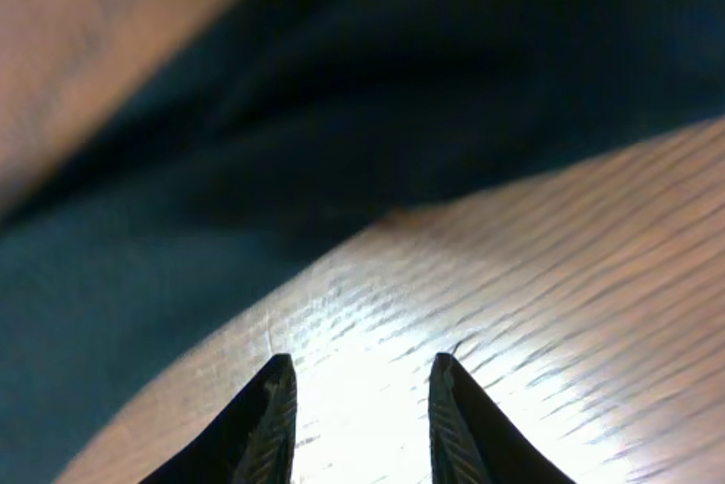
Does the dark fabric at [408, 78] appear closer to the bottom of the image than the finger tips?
No.
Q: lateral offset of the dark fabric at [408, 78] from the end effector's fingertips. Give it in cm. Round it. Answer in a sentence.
To line the gripper up with the dark fabric, it needs to move 1 cm to the right.
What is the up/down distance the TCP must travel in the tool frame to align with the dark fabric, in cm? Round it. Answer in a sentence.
The up/down offset of the dark fabric from the tool axis, in the gripper's frame, is 5 cm up.
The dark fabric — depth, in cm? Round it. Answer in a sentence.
Along the camera's viewing axis, the dark fabric is 12 cm out.
